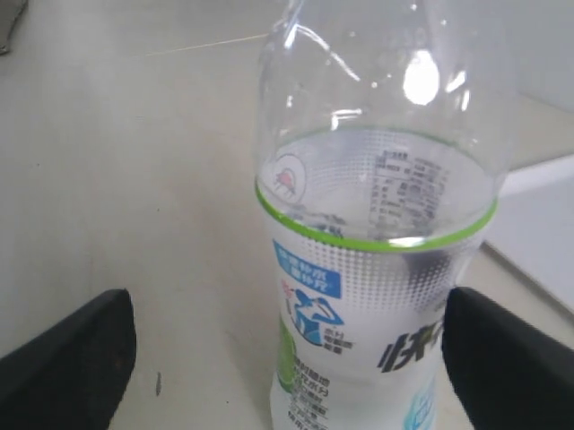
distance from camera to the spot at (526, 21): 450 mm
the spot at (163, 220) observed depth: 340 mm
depth reading for the spot at (179, 178): 390 mm
depth to the spot at (149, 231): 331 mm
the spot at (289, 362) z-depth: 158 mm
the spot at (265, 262) observed depth: 296 mm
